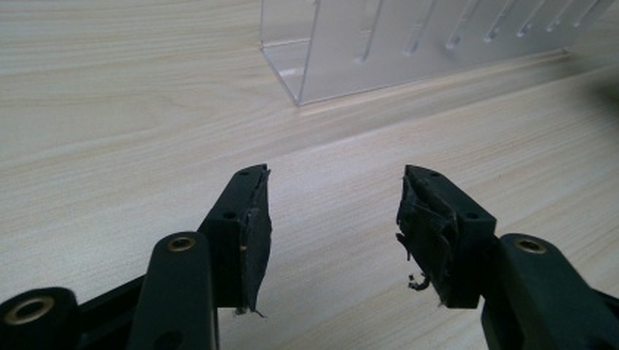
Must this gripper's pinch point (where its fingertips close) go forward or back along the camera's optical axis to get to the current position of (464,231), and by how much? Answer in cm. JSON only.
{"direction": "back", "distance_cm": 4.0}

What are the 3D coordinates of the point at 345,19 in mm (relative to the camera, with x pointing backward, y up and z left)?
(-161, 79, -18)

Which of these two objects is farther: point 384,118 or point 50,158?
point 384,118

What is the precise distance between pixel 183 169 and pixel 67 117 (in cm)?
7.3

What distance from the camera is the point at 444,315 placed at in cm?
14.4

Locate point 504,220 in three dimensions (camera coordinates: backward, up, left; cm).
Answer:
(-18.2, -2.6, -11.3)

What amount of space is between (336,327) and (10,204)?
15.3 centimetres

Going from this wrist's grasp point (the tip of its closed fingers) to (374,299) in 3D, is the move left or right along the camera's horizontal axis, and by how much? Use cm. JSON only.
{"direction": "right", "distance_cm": 2.0}

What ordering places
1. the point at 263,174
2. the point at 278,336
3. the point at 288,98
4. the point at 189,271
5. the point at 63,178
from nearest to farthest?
1. the point at 189,271
2. the point at 263,174
3. the point at 278,336
4. the point at 63,178
5. the point at 288,98

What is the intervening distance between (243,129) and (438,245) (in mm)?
137

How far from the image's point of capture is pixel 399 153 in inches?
7.80

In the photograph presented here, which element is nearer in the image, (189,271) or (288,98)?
(189,271)

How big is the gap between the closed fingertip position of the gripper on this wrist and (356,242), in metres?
0.05

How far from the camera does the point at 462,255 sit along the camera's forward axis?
76 millimetres

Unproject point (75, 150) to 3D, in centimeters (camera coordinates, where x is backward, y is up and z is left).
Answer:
(-16.1, 1.3, 12.0)

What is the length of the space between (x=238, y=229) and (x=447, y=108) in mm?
209

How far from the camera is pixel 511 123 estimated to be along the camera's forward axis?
236 mm

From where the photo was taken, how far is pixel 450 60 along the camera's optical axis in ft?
0.78

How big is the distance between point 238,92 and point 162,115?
49mm

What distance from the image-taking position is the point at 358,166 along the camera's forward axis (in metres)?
0.19

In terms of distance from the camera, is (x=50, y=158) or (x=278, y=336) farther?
(x=50, y=158)

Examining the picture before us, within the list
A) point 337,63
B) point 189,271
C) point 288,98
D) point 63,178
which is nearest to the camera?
point 189,271

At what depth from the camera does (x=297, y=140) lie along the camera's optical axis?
0.624 feet

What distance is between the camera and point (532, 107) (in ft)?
0.83

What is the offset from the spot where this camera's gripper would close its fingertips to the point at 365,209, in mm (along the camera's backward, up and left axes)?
(-57, -11, -20)

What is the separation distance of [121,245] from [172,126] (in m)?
0.07

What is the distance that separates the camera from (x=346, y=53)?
0.18 m
